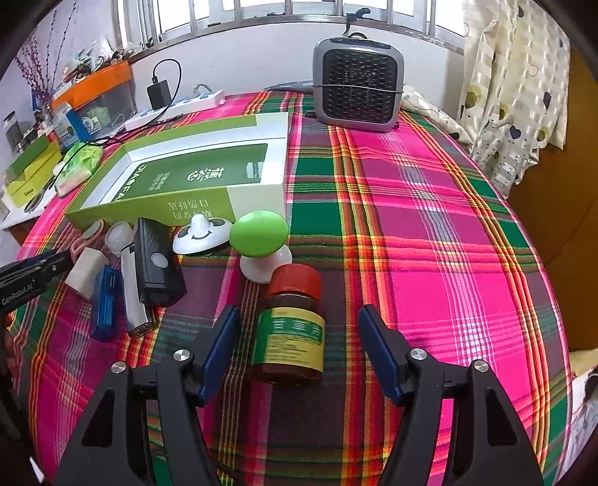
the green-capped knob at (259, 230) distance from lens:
12 centimetres
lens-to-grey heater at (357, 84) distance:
22 centimetres
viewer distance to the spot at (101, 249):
15 centimetres
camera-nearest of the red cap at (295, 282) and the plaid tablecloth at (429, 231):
the red cap
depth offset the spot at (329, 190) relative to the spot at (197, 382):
13 centimetres
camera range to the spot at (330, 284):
14 centimetres
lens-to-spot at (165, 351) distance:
11 centimetres
